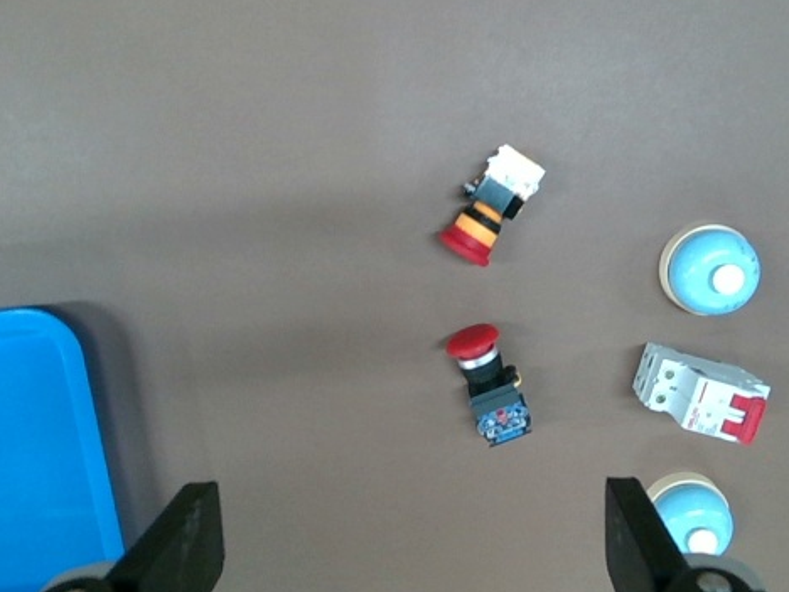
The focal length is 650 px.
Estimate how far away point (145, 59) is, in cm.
43.2
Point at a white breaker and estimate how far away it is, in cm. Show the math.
Pixel: (715, 398)
Edges: (637, 376), (765, 412)
Size in pixels = sqrt((765 - 637)^2 + (412 - 376)^2) = 133 px
Real size: about 8.4 cm
Depth = focal length * real size / size in pixels = 650 * 8.4 / 133 = 41.1 cm
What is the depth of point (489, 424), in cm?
44.7
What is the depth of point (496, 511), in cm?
48.8
